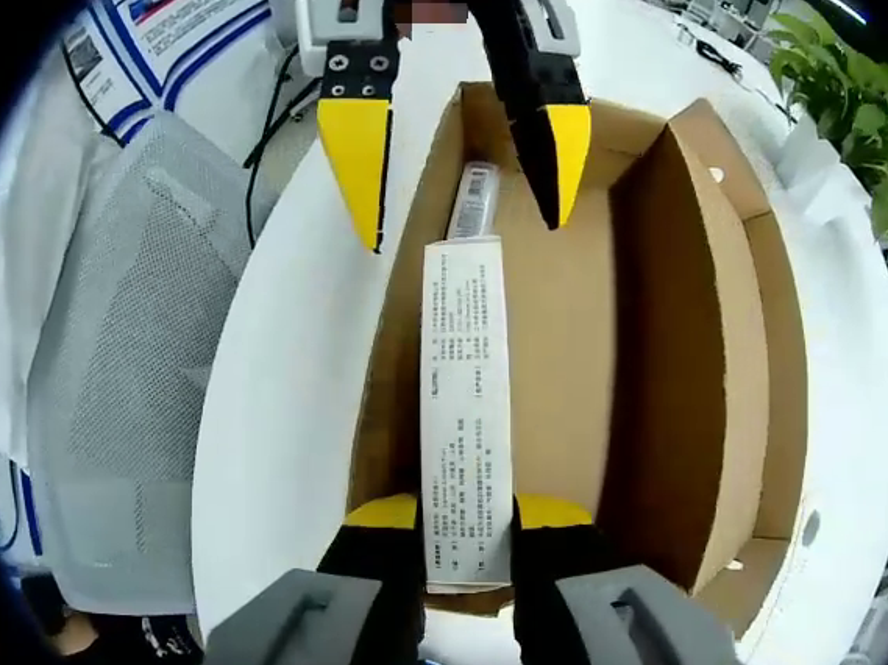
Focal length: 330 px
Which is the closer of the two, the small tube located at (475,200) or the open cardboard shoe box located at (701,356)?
The open cardboard shoe box, it seems.

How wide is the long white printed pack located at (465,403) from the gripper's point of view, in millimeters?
That'd be about 26 mm.

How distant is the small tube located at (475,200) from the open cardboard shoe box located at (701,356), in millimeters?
My estimate is 171 mm.

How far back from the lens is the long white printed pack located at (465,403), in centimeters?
Around 9.7 cm.

